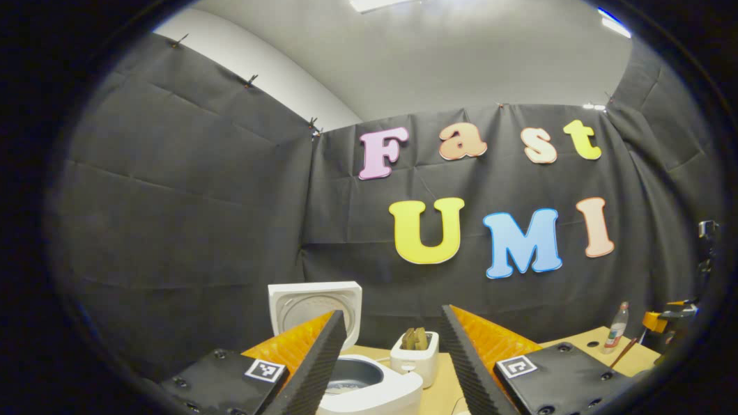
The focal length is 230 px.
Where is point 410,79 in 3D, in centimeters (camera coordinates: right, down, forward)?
(47.7, -183.1, 231.8)

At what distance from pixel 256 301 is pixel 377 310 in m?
0.579

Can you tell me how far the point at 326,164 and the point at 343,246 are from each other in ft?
2.009

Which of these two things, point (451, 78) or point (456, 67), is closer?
point (456, 67)

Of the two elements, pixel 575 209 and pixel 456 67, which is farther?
pixel 456 67

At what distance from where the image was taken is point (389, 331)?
880 mm

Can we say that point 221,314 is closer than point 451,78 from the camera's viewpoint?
Yes

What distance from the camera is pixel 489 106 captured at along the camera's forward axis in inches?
39.84

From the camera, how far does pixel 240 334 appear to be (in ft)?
2.355

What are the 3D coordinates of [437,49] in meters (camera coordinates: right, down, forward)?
(0.678, -1.949, 1.726)

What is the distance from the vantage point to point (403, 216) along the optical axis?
1.018 metres

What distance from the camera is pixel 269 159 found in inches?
43.81

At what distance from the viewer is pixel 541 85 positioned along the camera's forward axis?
5.242ft

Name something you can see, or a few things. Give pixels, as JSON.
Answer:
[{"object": "rice cooker", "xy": [366, 395]}]

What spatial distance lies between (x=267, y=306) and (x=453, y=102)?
3145 millimetres

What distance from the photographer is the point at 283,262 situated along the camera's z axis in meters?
1.084

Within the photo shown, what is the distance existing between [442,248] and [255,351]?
2.966 feet

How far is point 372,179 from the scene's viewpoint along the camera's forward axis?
1175mm
